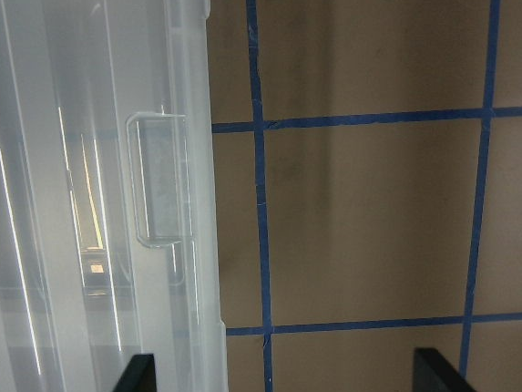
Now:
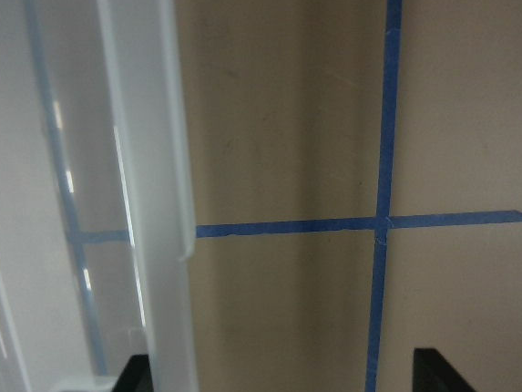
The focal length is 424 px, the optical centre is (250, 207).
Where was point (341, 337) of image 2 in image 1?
[453, 211]
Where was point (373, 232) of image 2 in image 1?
[480, 120]
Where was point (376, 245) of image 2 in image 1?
[482, 131]
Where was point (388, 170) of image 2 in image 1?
[492, 71]
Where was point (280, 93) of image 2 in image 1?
[417, 12]
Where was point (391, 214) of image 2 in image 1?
[493, 106]
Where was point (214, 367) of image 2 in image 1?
[352, 238]
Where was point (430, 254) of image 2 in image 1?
out of view
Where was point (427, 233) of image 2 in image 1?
[520, 121]
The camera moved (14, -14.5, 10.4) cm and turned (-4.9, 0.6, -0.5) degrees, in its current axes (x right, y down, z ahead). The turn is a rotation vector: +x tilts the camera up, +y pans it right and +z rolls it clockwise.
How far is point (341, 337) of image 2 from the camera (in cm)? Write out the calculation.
In image 1: (453, 211)
Lens distortion: small
With the camera's turn undone = (453, 211) rotated by (4.9, -0.6, 0.5) degrees = (448, 176)
Parallax in y = 176 - 337 = -161 px
Pixels from centre = 176 - 207 = -31 px
Depth = (focal length * move down - pixels from centre * move ahead) / parallax = (424 * (-14.5) - (-31) * 10.4) / (-161) = (-6148 - (-322.4)) / (-161) = -5825.6 / (-161) = 36.2 cm
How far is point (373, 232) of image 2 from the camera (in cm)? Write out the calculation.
In image 1: (480, 120)
Lens distortion: small
With the camera's turn undone = (480, 120) rotated by (4.9, -0.6, 0.5) degrees = (480, 84)
Parallax in y = 84 - 232 = -148 px
Pixels from centre = 84 - 207 = -123 px
Depth = (focal length * move down - pixels from centre * move ahead) / parallax = (424 * (-14.5) - (-123) * 10.4) / (-148) = (-6148 - (-1279.2)) / (-148) = -4868.8 / (-148) = 32.9 cm
